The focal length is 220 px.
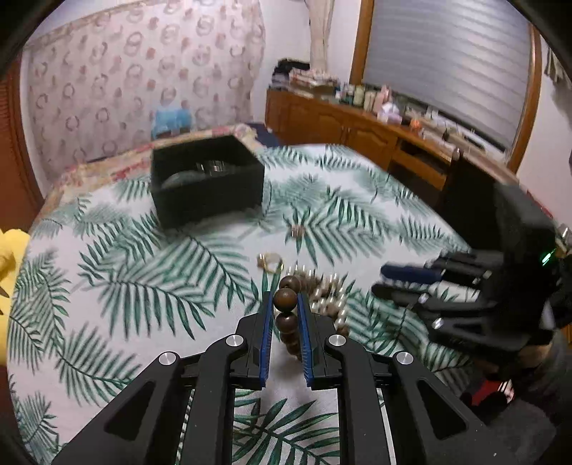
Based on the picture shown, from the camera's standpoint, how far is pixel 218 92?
1.634m

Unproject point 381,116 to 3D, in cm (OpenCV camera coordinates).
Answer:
(60.2, -80.5, 112.8)

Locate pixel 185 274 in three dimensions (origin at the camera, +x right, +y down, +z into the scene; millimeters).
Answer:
(-95, 29, 193)

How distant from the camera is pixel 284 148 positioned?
41.7cm

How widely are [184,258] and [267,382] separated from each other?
14.1cm

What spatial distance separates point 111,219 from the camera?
0.752ft

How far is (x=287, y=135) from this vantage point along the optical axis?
1.889 m

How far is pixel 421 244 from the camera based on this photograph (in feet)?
0.871

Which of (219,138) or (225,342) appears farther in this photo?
(219,138)

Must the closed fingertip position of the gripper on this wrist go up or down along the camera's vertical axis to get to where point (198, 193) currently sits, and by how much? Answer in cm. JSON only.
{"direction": "up", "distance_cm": 8.8}

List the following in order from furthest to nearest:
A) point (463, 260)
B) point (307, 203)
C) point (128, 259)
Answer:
point (307, 203) > point (128, 259) > point (463, 260)

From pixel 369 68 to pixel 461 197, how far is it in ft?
5.146

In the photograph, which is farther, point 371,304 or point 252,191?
point 252,191

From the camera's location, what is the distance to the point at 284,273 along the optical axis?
0.209 meters

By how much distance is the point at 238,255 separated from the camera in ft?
0.713

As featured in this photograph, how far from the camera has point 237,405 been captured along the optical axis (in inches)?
4.80

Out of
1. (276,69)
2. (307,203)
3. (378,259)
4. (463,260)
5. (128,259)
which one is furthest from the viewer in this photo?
(276,69)

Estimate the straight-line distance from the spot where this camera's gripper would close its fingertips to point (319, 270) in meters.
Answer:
0.093

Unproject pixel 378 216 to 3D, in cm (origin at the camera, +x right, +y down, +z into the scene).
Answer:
(13.2, -3.9, 29.3)

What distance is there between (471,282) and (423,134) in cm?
139.5

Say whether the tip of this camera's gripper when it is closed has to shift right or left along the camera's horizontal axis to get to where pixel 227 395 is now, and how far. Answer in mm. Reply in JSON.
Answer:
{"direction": "left", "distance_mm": 17}

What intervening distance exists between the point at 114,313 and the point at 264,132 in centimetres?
143.5

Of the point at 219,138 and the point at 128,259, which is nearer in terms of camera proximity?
the point at 128,259

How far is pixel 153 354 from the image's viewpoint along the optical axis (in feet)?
0.442

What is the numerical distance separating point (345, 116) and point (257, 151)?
1.228 meters

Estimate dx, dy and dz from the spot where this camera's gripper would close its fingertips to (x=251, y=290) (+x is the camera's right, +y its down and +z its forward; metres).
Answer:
(-0.030, 0.007, 0.061)

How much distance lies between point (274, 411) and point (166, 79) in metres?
2.209
